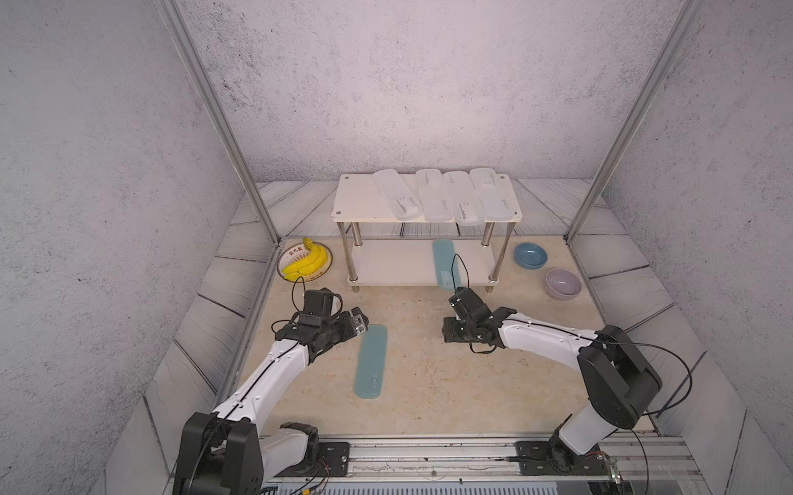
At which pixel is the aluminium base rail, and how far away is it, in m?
(378, 460), 0.759 m
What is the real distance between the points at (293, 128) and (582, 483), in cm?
119.9
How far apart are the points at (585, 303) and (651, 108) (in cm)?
60.2
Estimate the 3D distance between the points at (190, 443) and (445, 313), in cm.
74.1
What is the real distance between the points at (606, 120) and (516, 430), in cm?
91.6
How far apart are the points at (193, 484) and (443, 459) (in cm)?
54.8
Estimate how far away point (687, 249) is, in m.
0.754
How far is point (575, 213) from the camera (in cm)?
118.2
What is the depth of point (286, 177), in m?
1.070
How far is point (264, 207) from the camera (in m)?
1.147
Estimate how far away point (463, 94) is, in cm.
87.3
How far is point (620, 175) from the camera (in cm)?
98.6
